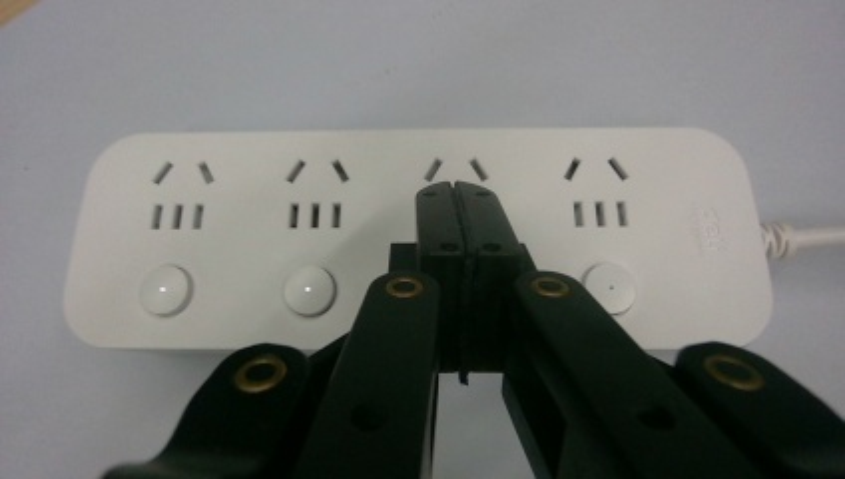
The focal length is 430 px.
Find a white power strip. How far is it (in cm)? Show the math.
Pixel: (238, 228)
Opposite edges: (76, 239), (760, 239)
Size in pixels = 760 − 76 = 684 px
Real size ≈ 20.5 cm
Depth = focal length × real size / size in pixels = 430 × 20.5 / 684 = 12.9 cm
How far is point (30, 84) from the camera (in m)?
0.18
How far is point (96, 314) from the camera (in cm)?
12.4
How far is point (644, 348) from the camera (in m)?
0.12
